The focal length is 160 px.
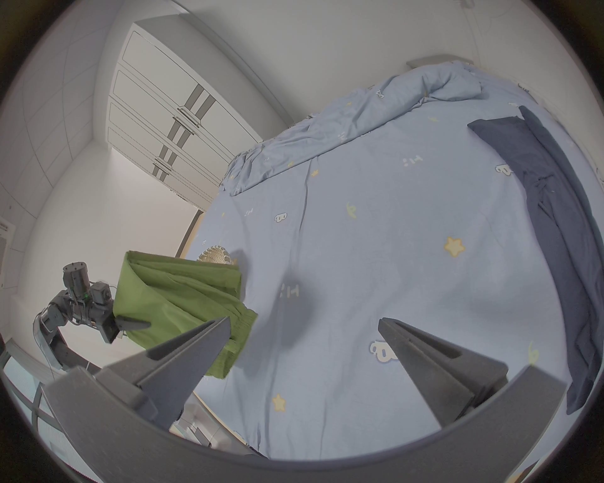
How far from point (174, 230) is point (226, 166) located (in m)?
2.522

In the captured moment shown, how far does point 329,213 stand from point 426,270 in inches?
10.04

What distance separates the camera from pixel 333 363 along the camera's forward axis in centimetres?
23.4

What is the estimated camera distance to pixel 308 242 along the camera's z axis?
39.9 centimetres

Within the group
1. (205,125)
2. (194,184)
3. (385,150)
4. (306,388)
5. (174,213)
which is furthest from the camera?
(174,213)

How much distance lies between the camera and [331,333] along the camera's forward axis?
0.869ft

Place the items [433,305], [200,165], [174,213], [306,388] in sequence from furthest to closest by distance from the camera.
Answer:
[174,213] → [200,165] → [306,388] → [433,305]

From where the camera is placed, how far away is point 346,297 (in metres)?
0.283

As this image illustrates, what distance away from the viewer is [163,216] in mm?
2703

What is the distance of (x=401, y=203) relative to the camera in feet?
0.997

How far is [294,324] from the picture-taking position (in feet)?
1.029

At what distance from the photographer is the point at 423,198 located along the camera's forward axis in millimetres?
277

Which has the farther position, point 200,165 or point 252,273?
point 200,165

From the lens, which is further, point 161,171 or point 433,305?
point 161,171

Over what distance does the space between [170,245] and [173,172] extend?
79.39 inches

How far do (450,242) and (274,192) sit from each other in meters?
0.581

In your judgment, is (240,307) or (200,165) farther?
(200,165)

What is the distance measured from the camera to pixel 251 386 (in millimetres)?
283

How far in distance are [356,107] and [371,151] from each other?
0.856 feet

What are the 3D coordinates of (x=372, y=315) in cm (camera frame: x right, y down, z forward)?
(11.8, 12.2, 24.0)

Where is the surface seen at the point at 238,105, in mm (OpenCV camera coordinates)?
(-459, -999, 939)

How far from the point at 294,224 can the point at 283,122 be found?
1465 millimetres

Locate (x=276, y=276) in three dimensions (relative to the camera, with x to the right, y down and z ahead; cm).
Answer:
(-6.4, 8.9, 40.6)
